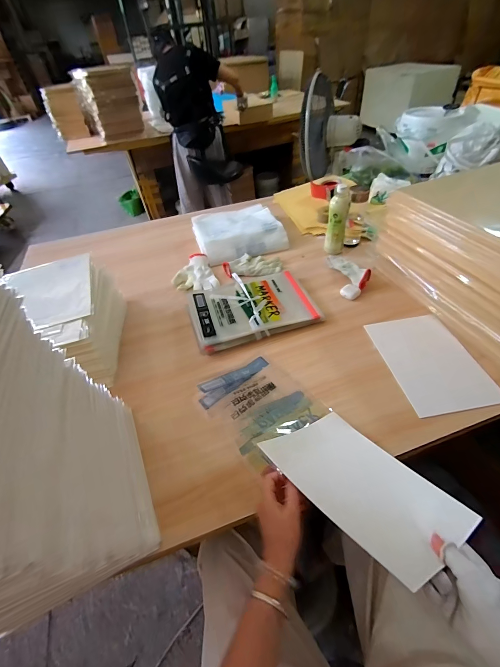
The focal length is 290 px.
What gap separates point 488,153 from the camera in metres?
1.066

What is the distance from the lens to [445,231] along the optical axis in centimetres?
66.2

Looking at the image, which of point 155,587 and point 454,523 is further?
point 155,587

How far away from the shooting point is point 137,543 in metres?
0.392

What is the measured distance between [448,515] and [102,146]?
8.748 feet

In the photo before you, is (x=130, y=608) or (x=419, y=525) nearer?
(x=419, y=525)

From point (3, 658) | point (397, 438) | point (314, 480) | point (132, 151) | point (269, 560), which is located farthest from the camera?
point (132, 151)

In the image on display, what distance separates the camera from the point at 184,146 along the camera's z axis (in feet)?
6.323

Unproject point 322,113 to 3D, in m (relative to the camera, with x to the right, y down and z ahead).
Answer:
(0.343, -1.035, 1.381)

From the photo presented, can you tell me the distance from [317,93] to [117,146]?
155.8 cm

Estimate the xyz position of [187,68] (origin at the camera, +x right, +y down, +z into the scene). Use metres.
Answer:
(-0.366, -1.541, 1.708)

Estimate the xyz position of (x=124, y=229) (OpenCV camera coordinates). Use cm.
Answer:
(-55.4, -46.2, 129.9)

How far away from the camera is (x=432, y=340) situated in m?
0.676

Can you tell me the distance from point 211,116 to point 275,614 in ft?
7.545

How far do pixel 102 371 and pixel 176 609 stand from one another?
923 millimetres

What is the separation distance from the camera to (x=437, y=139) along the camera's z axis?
1167 millimetres

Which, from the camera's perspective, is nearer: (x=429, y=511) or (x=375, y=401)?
(x=429, y=511)

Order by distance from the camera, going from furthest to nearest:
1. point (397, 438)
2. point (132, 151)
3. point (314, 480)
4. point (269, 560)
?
point (132, 151)
point (397, 438)
point (314, 480)
point (269, 560)

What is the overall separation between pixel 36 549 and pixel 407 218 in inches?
35.19

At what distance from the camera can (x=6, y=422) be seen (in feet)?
0.886

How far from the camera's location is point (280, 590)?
0.359m

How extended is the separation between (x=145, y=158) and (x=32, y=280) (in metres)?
2.014

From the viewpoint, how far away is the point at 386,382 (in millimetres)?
642
